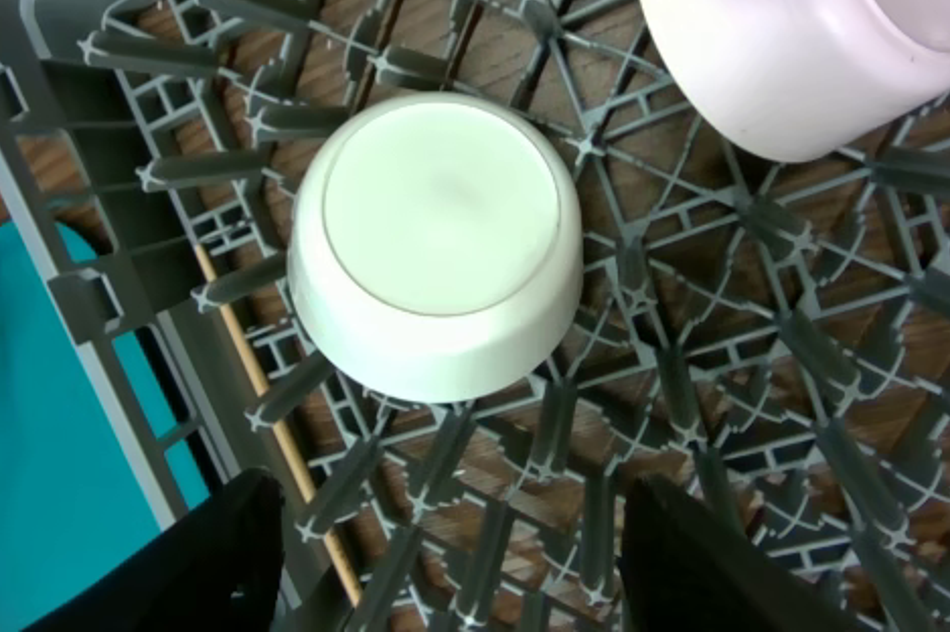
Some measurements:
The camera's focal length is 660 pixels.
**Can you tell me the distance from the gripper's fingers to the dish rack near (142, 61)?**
The gap is 24.8 centimetres.

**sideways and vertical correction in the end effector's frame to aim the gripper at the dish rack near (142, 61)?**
It's 12.9 centimetres to the left and 3.5 centimetres up in the gripper's frame.

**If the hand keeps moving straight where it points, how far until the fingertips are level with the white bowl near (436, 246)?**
About 12.9 centimetres.

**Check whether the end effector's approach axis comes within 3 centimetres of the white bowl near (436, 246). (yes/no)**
yes

